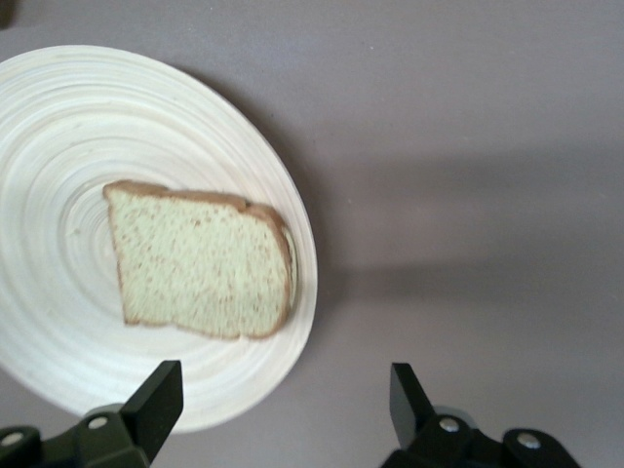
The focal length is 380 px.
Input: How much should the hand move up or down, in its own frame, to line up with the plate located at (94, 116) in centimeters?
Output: up 13 centimetres
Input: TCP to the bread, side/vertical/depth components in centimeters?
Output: left 6 centimetres / up 3 centimetres / forward 11 centimetres
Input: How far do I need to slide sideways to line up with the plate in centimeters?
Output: left 14 centimetres
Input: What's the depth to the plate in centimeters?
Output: 26 centimetres
